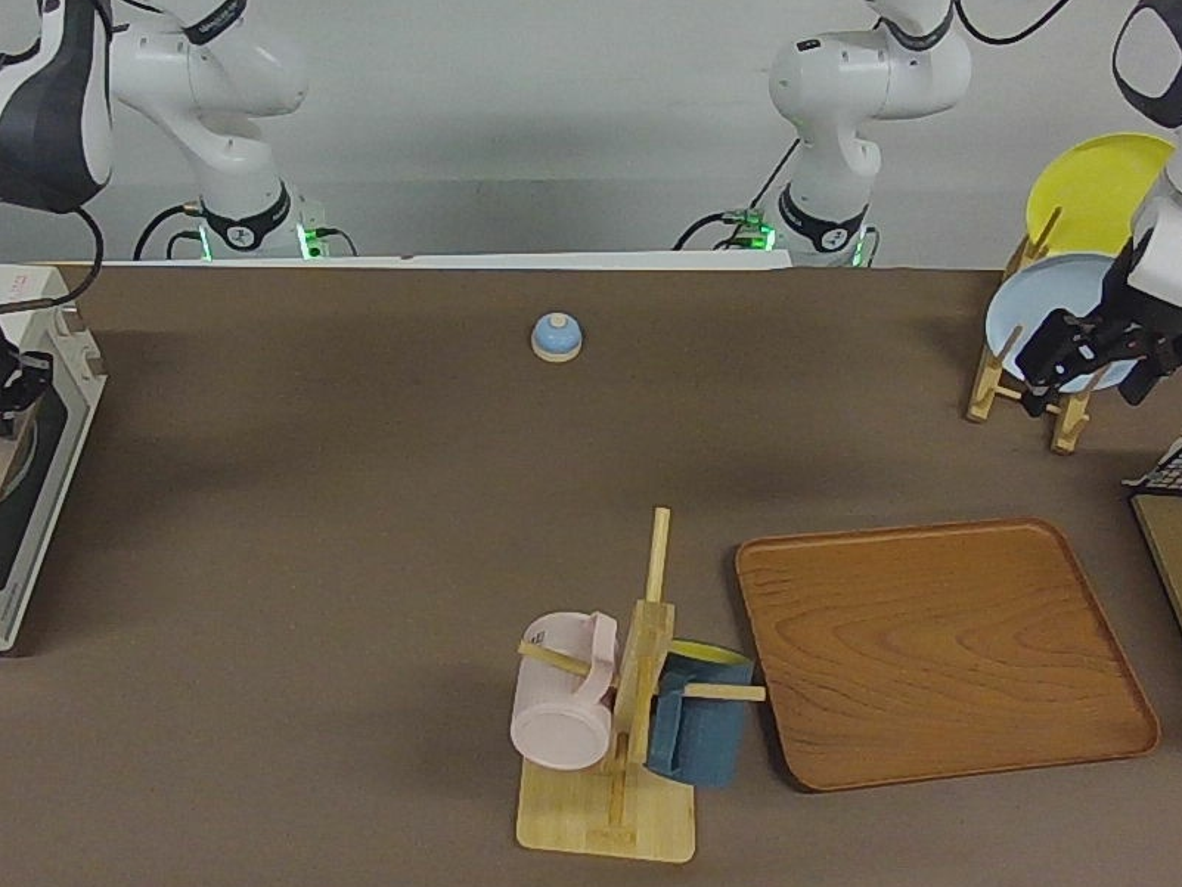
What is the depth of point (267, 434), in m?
1.076
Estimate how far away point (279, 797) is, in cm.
83.8
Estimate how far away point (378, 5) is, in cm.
157.0
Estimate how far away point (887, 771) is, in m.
0.853
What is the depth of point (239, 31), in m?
1.054
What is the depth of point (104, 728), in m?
0.871
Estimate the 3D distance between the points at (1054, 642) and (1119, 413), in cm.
35.9
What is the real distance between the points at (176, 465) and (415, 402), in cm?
28.5
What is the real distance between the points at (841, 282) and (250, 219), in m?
0.820
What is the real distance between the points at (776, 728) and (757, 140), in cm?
132.6
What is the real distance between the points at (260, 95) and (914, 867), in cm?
108.4
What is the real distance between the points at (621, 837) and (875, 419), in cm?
58.6
